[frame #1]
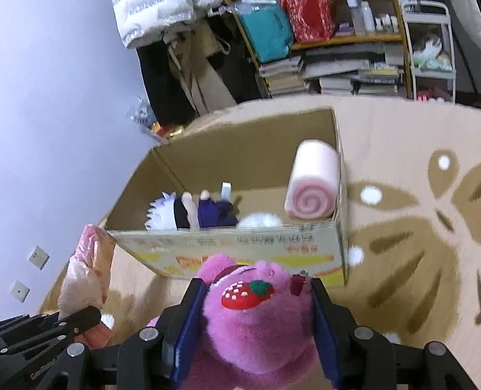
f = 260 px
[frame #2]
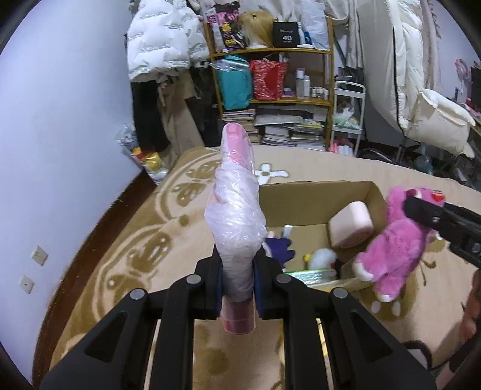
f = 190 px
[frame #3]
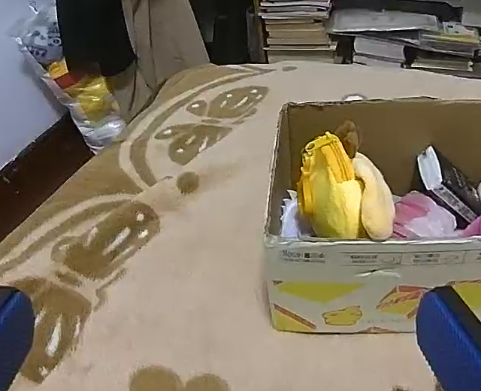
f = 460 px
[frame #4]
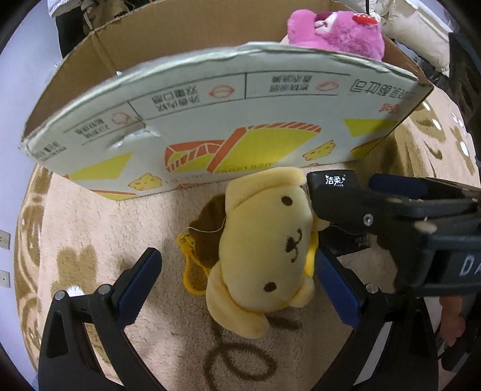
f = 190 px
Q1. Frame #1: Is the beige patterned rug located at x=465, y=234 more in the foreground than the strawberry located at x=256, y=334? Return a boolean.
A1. False

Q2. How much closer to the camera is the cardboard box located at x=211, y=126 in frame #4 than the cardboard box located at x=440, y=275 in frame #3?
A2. 18.9 cm

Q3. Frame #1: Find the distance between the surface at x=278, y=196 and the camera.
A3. 33.5 cm

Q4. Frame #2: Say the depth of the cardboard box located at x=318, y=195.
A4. 26.9 cm

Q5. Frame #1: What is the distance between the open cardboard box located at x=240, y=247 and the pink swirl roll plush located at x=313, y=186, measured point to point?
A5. 9.4 cm

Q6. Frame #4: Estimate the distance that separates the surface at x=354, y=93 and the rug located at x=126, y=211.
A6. 18.2 cm

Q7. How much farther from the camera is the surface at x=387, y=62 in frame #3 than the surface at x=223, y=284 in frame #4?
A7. 114.1 cm

